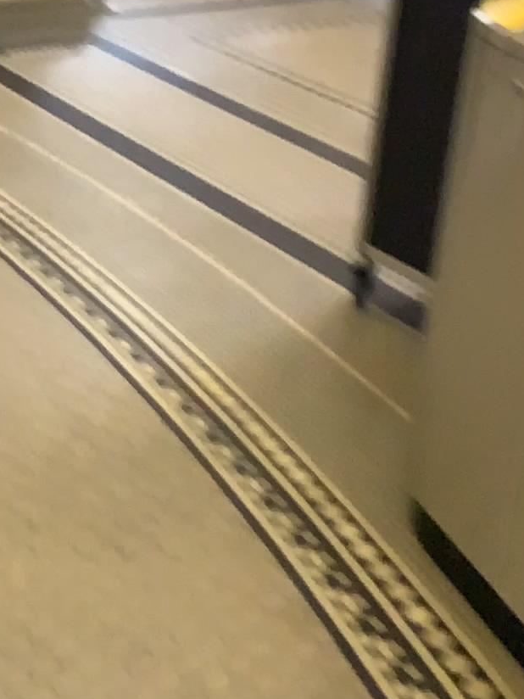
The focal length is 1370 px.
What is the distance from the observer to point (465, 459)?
8.04 feet

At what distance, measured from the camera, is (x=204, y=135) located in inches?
181

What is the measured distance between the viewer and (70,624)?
2.32 m

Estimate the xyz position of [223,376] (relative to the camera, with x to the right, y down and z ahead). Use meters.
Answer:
(-0.09, 0.06, 3.16)

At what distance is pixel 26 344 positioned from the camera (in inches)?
126

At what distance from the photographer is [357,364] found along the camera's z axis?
3.29m

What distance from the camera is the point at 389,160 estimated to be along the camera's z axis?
3.33 m

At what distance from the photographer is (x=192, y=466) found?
111 inches

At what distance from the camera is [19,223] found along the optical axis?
12.5 ft

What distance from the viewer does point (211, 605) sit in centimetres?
242
